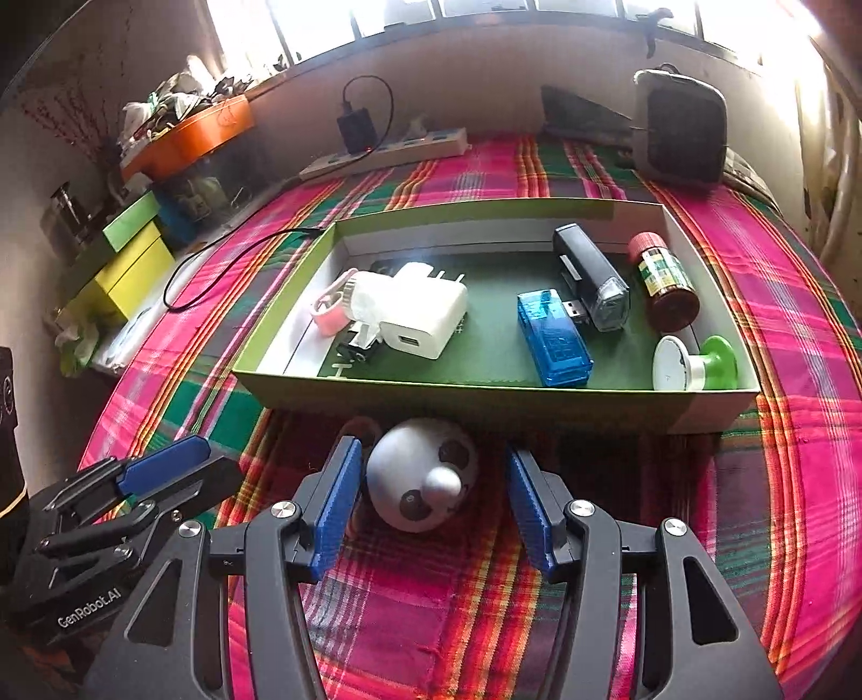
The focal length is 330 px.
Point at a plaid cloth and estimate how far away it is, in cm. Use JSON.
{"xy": [444, 613], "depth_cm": 9.6}
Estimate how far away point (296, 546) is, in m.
0.066
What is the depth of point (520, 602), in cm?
9.3
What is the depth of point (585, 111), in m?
0.328
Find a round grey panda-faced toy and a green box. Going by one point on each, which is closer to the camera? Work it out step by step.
Round grey panda-faced toy: pixel (423, 467), depth ≈ 11.1 cm
Green box: pixel (450, 237), depth ≈ 22.1 cm
Comparison: 11.1 < 22.1
Closer: round grey panda-faced toy
